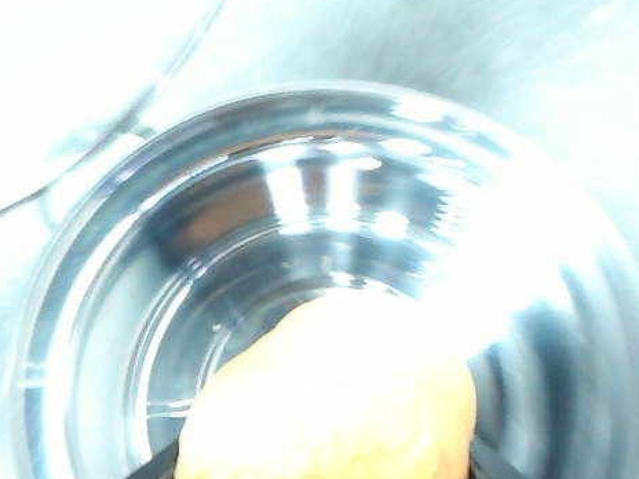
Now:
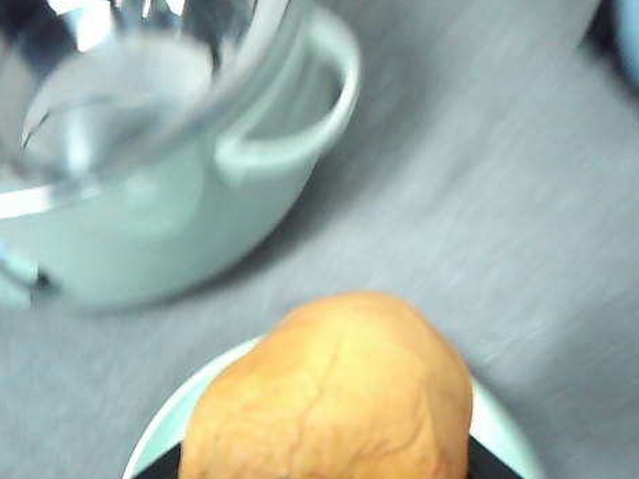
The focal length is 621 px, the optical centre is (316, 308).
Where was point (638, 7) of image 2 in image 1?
out of view
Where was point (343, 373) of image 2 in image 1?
moved
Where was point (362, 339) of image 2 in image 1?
moved
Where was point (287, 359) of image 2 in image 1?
moved
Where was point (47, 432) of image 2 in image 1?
out of view
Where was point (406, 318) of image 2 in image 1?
moved
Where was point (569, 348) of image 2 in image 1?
out of view
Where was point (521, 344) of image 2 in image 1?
out of view
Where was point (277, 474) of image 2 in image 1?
moved
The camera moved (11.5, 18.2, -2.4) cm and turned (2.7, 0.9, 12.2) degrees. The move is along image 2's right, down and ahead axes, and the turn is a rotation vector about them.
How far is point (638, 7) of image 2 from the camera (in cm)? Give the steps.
Match in image 1: out of view, so can't triangulate
Estimated depth ~ 28.6 cm
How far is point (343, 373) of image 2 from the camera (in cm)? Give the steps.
Match in image 1: it moved, so can't triangulate
Estimated depth ~ 9.8 cm
